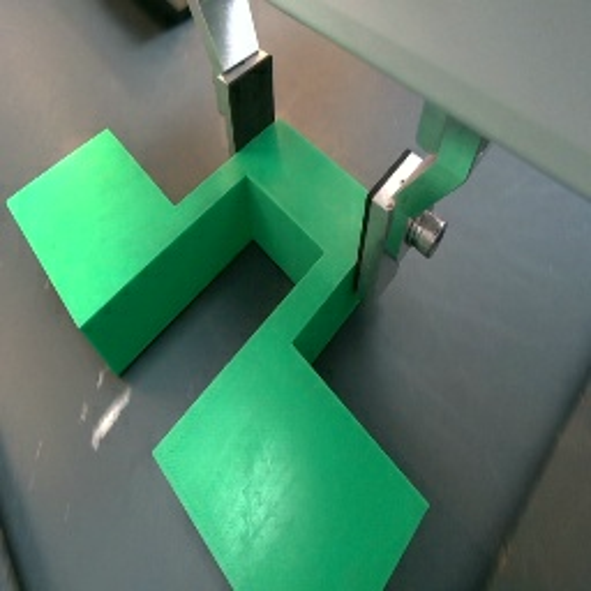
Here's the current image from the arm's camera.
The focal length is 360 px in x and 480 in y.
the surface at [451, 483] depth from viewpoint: 0.12 meters
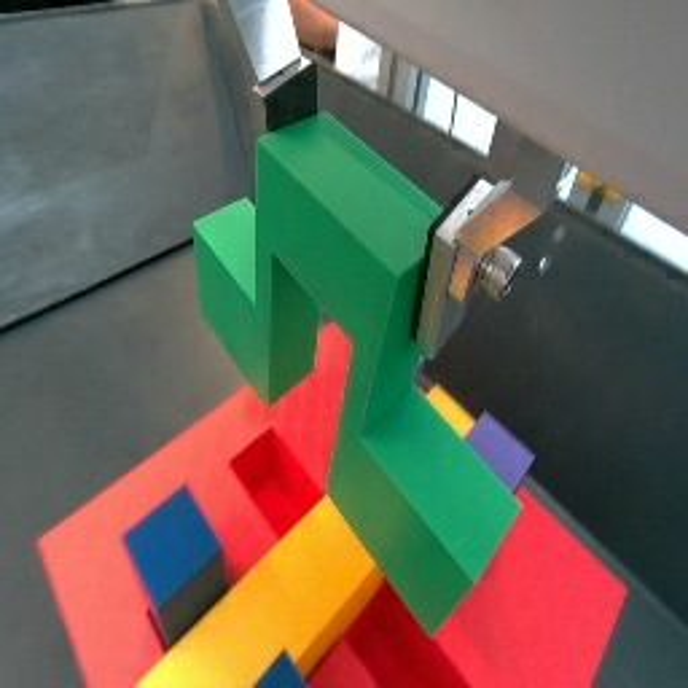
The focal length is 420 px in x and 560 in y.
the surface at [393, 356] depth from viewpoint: 0.13 meters
